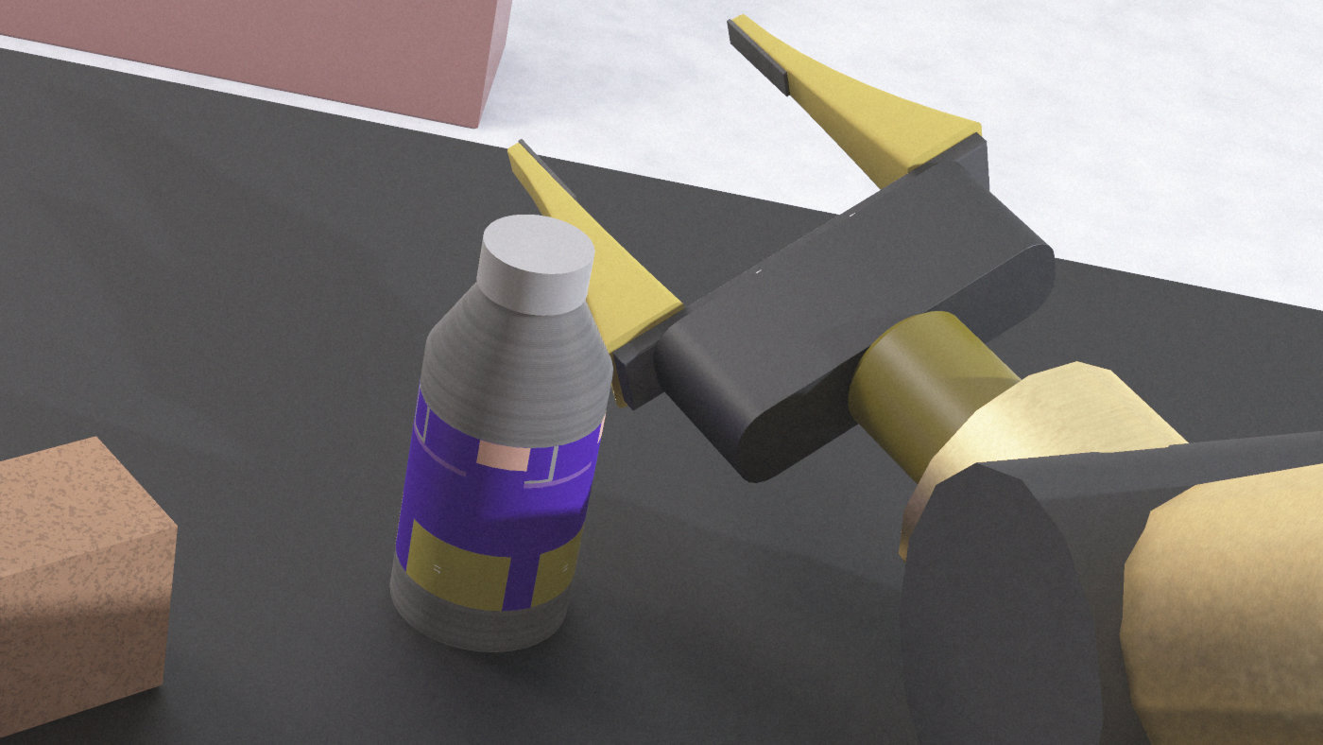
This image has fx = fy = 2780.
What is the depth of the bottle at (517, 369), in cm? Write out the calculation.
Real size: about 12.6 cm
Endpoints: (470, 650), (543, 215)
Apparent size = sqrt((543 - 470)^2 + (650 - 215)^2) = 441 px
Distance = focal length * real size / apparent size = 2780 * 12.6 / 441 = 79.4 cm
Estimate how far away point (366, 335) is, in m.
0.91
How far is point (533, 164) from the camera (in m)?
0.87
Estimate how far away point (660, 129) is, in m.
2.46
